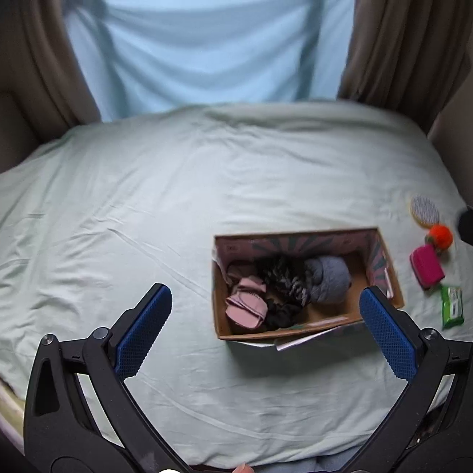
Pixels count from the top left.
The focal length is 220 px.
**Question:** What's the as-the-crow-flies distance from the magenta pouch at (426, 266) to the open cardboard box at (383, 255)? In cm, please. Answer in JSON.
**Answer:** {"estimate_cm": 18.4}

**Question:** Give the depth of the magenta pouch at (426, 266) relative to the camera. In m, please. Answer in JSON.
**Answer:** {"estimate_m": 0.439}

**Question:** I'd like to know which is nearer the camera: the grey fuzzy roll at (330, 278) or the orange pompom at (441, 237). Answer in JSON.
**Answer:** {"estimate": "grey fuzzy roll"}

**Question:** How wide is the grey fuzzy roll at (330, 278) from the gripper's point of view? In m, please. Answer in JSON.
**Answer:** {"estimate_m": 0.084}

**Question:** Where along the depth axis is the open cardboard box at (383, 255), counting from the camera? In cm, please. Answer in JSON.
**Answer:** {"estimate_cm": 38.5}

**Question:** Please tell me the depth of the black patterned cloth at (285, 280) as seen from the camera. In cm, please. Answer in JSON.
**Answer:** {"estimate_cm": 40.9}

